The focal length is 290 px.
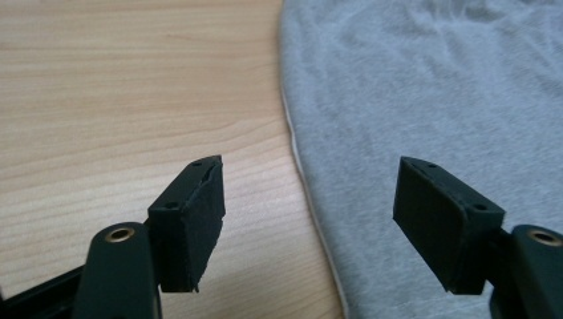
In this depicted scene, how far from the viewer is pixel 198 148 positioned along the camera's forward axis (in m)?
0.166

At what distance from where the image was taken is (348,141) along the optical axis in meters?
0.179

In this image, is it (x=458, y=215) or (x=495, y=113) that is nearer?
(x=458, y=215)

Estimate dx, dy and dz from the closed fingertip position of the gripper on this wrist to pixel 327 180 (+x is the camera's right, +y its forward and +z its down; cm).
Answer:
(1.6, 4.7, 0.4)

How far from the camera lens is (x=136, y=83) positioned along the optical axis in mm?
188

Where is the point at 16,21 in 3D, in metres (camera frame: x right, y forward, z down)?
(-0.189, 0.204, -0.098)

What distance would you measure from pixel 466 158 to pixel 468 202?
5.50 inches

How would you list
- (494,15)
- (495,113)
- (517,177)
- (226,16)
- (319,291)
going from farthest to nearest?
1. (494,15)
2. (226,16)
3. (495,113)
4. (517,177)
5. (319,291)

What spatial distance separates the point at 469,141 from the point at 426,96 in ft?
0.142

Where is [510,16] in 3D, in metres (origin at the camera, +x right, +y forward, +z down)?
(0.235, 0.294, -0.147)

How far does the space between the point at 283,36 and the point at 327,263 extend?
166 millimetres

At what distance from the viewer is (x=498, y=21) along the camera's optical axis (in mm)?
288

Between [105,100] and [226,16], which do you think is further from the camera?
[226,16]

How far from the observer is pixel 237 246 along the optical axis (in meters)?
0.138

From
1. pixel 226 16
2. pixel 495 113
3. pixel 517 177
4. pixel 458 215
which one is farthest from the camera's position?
pixel 226 16

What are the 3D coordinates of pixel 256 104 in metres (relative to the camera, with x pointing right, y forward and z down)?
(-0.016, 0.191, -0.037)

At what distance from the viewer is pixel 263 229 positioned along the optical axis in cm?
14.4

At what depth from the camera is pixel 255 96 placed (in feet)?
0.640

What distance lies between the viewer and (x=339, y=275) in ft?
0.441

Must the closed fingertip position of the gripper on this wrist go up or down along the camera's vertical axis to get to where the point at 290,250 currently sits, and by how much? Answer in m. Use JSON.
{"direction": "down", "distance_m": 0.037}

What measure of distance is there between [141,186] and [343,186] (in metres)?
0.107

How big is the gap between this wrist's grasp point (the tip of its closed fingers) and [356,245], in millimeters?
54

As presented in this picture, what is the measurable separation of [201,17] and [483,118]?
0.765 feet

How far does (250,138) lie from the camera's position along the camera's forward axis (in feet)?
0.572

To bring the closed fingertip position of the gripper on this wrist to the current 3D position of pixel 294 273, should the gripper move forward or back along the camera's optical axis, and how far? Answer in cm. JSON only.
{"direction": "forward", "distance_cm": 2.1}

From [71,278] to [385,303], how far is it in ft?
0.397
